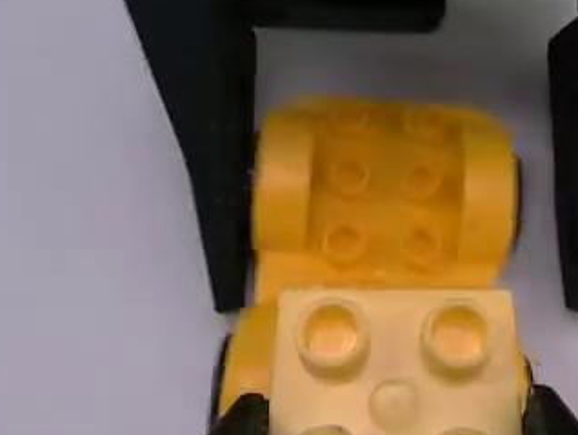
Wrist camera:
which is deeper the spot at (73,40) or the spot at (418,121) The spot at (73,40).
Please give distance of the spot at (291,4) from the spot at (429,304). 10.5 centimetres.
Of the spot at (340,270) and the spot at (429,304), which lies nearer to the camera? The spot at (429,304).
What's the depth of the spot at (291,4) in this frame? 17.5 centimetres.
